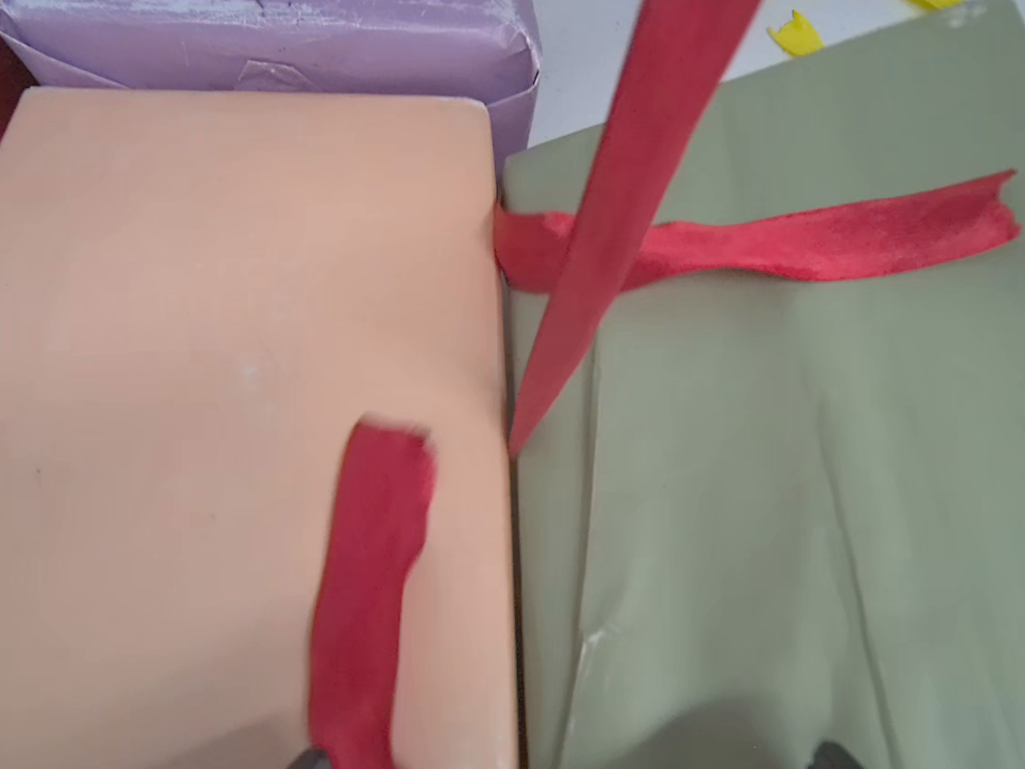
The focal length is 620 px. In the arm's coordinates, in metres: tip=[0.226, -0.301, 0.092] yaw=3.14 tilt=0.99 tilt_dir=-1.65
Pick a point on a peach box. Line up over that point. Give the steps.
Peach box: pixel (172, 444)
Going straight down, the gripper lands at: (514, 754)
Gap right in the image ~ -0.071 m
Gap up in the image ~ 0.053 m
Image right, in the arm's axes = (cos(yaw), sin(yaw)) = (cos(3.14), sin(3.14)) = (-1.000, 0.002)
Image up, in the arm's axes = (-sin(yaw), cos(yaw)) = (-0.002, -1.000)
Move = gap right * image right + gap up * image up = -0.071 * (-1.000, 0.002) + 0.053 * (-0.002, -1.000) = (0.071, -0.053) m
Goal = tip + move = (0.226, -0.301) + (0.071, -0.053) = (0.297, -0.354) m
Length of the move = sqrt(0.071**2 + (-0.053)**2) = 0.089 m
Already lined up (within 0.02 m)? 0.089 >= 0.02, so no
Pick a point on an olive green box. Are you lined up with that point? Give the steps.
Olive green box: pixel (944, 537)
Going straight down, the gripper lands at: (514, 754)
Gap right in the image ~ 0.076 m
Gap up in the image ~ 0.032 m
Image right, in the arm's axes = (cos(yaw), sin(yaw)) = (cos(3.14), sin(3.14)) = (-1.000, 0.002)
Image up, in the arm's axes = (-sin(yaw), cos(yaw)) = (-0.002, -1.000)
Move = gap right * image right + gap up * image up = 0.076 * (-1.000, 0.002) + 0.032 * (-0.002, -1.000) = (-0.076, -0.032) m
Goal = tip + move = (0.226, -0.301) + (-0.076, -0.032) = (0.150, -0.333) m
Length of the move = sqrt((-0.076)**2 + (-0.032)**2) = 0.082 m
Lined up (within 0.02 m)? 0.082 >= 0.02, so no
